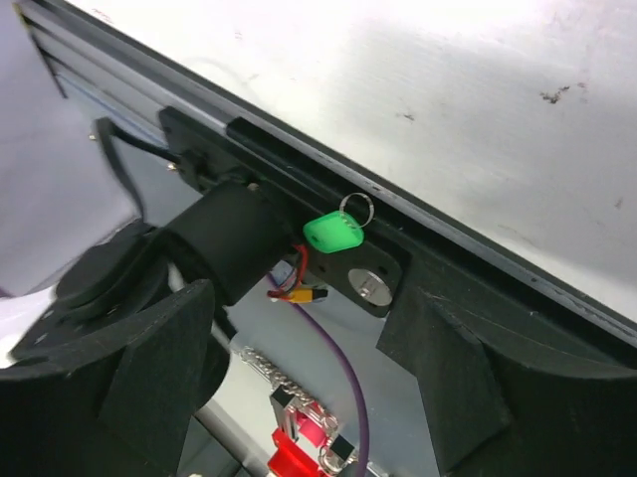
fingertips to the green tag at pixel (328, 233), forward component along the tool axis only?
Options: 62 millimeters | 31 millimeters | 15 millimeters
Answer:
62 millimeters
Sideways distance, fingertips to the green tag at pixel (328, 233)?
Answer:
10 millimeters right
